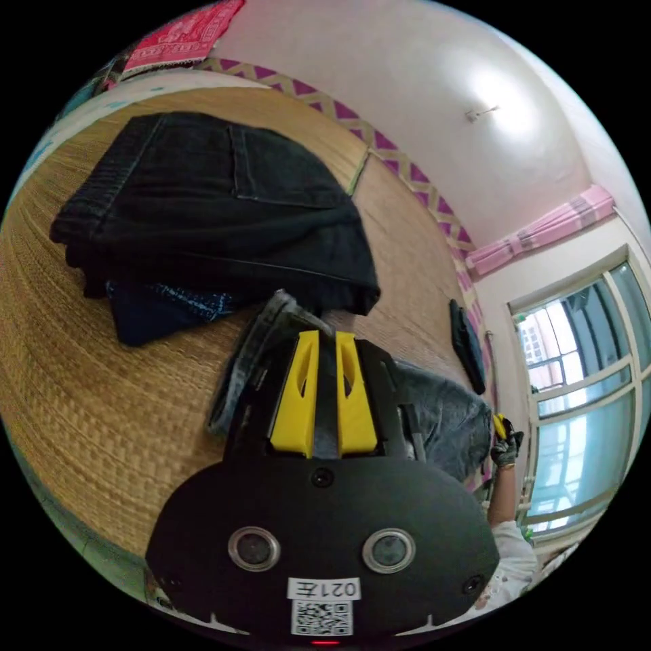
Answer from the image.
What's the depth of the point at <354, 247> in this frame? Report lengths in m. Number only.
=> 0.351
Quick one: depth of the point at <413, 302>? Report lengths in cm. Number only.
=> 68.7
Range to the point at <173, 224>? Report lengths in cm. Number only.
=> 13.7
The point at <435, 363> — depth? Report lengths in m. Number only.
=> 0.646
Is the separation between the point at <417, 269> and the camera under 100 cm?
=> Yes
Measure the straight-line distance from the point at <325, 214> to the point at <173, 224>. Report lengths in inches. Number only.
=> 9.3
